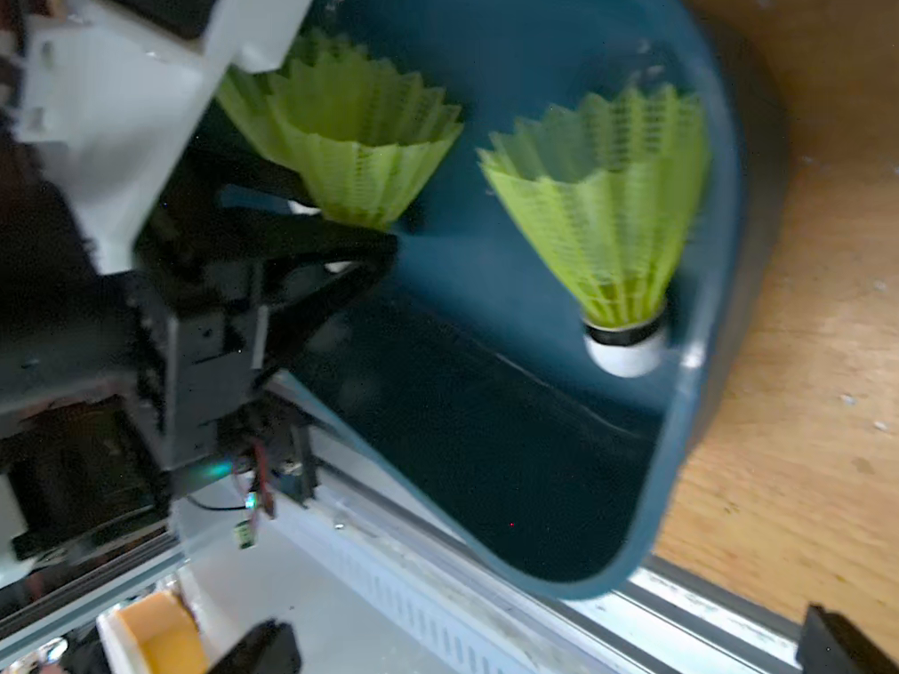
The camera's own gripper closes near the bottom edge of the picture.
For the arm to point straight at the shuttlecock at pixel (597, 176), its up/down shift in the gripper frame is 0.053 m up.
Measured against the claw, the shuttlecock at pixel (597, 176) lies right.
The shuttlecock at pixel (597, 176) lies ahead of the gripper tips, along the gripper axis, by 0.071 m.
